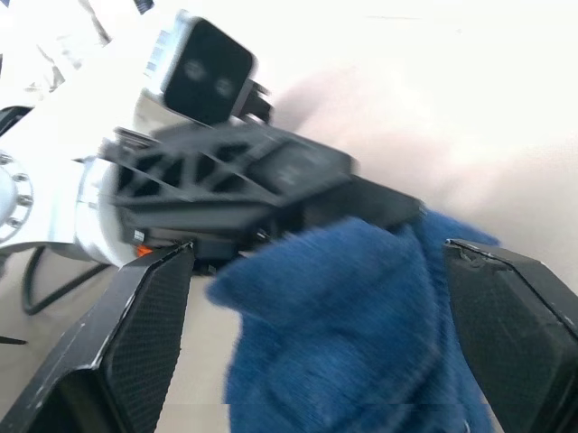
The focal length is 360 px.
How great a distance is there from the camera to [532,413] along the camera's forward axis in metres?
0.064

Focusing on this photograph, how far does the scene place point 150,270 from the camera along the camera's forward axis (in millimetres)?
75

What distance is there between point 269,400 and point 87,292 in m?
0.180

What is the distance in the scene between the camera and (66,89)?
1.704 ft

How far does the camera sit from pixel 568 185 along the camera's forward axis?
14.5 cm

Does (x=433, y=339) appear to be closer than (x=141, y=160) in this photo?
Yes

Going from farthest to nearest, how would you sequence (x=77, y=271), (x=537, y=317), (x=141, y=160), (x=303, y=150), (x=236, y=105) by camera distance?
(x=77, y=271)
(x=236, y=105)
(x=141, y=160)
(x=303, y=150)
(x=537, y=317)

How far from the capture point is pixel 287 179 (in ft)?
0.320

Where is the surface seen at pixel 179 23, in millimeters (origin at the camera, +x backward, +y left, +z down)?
(-147, 44, -80)

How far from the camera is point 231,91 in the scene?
170 millimetres

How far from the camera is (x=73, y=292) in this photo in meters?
0.241

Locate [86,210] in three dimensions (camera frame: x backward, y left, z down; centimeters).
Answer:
(-15.7, 8.8, -0.2)

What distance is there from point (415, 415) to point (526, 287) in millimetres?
53

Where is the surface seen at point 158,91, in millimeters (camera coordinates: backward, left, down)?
(-147, 52, -52)

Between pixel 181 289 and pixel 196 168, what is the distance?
39 mm

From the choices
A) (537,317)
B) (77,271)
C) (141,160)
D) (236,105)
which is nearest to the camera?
(537,317)

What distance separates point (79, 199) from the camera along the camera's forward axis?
0.164 m

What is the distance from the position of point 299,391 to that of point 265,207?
0.177 feet

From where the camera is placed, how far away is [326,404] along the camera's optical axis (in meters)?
0.098

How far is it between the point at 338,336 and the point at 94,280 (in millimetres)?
199

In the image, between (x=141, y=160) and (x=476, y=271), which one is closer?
(x=476, y=271)

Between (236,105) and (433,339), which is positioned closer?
(433,339)

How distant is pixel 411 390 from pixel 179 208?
0.280 ft
